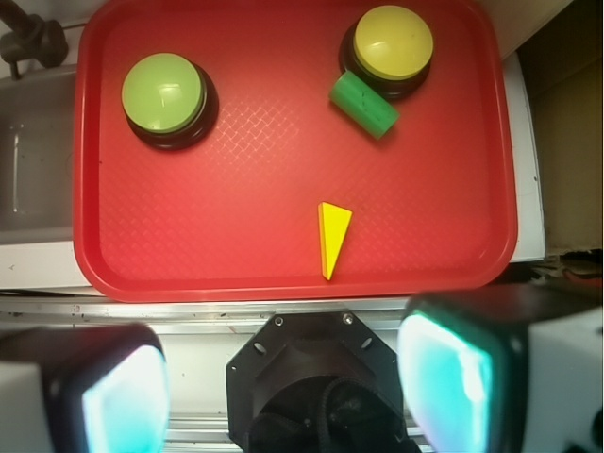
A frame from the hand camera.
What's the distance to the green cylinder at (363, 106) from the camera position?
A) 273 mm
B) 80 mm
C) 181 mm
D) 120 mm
A
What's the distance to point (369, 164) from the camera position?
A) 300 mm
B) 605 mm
A
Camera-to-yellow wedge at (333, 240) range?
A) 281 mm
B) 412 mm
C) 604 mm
A
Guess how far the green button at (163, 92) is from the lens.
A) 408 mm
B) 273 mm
B
